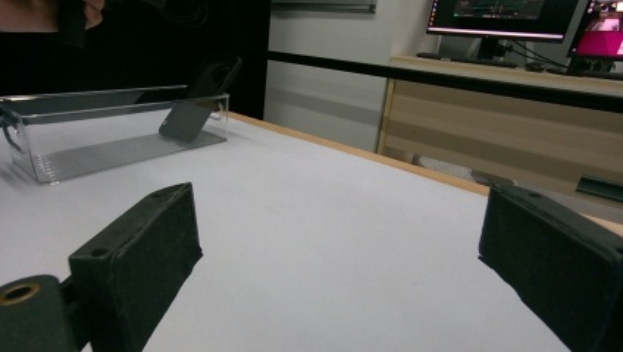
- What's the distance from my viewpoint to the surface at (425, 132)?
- 1.481 m
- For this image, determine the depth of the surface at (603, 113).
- 1.095 m
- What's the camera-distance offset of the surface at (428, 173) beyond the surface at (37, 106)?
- 0.148 m
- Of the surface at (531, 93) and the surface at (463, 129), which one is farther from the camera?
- the surface at (463, 129)
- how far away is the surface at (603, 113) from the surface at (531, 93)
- 0.397 m
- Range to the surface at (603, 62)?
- 1.365 m
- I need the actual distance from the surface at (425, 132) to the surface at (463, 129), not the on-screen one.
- 0.165 m
